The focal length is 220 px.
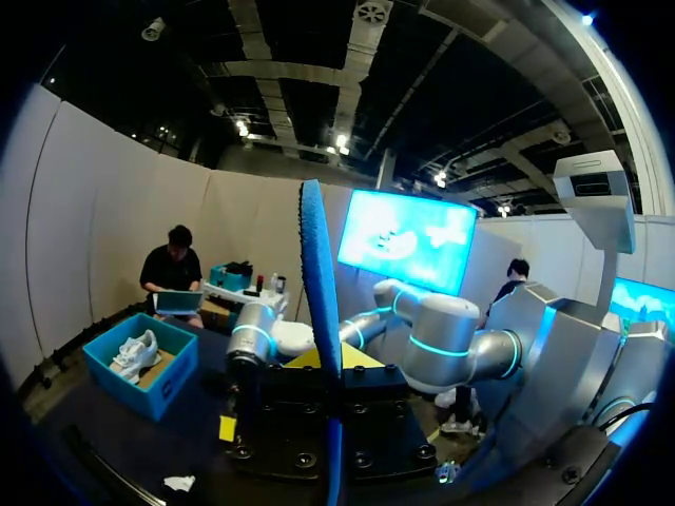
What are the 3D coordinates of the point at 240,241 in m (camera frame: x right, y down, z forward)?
(-1.073, -0.183, 2.365)

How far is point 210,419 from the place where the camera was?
465mm

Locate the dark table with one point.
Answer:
[100, 428]

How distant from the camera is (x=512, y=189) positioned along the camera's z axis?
4.789 meters

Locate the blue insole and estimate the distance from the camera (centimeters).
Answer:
[315, 275], 7.7 centimeters

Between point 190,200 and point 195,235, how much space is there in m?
0.447

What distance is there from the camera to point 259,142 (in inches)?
237.23

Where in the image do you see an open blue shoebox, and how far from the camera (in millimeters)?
[169, 388], 446 millimeters

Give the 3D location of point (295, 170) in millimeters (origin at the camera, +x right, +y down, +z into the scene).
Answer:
(-1215, -2673, 6348)

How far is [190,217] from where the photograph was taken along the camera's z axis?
2314 mm

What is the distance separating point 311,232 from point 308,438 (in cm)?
7.1

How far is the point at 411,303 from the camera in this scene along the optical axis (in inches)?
19.27

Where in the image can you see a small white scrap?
(179, 483)

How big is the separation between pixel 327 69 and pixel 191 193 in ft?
10.144

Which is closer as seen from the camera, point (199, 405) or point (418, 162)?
point (199, 405)

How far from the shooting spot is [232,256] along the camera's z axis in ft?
7.785

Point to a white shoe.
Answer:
(135, 353)

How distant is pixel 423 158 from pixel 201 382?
6244 mm

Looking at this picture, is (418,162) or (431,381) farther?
(418,162)

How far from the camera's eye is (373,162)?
19.942ft

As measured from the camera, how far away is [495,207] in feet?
19.139
